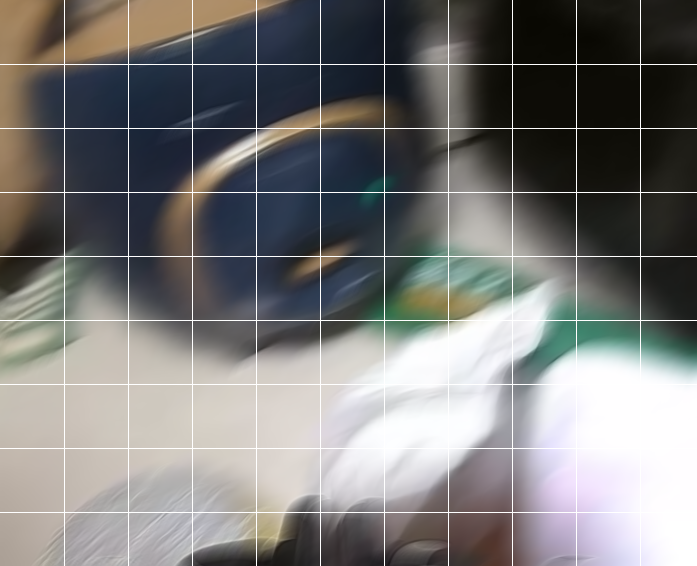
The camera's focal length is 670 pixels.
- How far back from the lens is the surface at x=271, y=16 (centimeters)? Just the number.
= 24.9
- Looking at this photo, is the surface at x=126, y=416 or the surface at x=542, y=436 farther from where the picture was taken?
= surface at x=126, y=416
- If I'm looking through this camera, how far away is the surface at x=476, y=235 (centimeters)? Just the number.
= 42.0
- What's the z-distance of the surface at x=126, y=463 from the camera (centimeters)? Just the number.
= 31.7
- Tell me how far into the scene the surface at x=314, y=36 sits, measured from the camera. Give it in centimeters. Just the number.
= 26.1
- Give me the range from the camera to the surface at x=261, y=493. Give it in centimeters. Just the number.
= 29.1
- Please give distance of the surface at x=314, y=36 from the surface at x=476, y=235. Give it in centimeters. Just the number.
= 19.7
